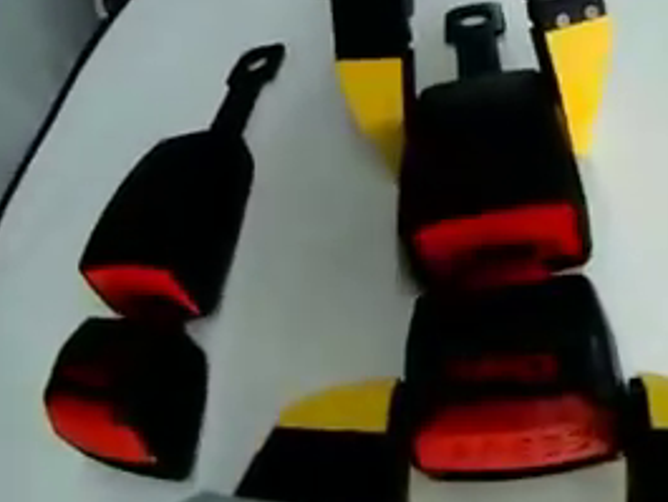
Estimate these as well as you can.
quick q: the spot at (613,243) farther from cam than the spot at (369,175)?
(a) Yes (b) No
b

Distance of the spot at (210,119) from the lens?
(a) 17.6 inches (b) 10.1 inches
b

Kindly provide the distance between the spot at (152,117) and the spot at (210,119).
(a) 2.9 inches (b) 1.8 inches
b

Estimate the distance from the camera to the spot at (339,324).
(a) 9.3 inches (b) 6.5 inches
b

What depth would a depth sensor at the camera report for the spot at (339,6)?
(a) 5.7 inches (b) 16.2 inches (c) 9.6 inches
a

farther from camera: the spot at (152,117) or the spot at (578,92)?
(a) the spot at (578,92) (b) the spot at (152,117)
b

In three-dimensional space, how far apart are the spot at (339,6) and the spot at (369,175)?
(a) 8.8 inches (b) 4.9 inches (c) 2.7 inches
c

